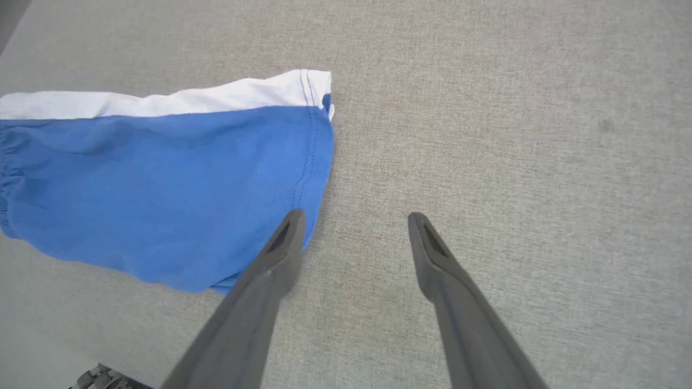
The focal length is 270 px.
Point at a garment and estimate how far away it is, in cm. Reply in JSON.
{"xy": [154, 182], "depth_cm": 20.4}
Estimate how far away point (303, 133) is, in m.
0.185
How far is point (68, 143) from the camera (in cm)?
21.6
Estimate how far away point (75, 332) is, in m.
0.222
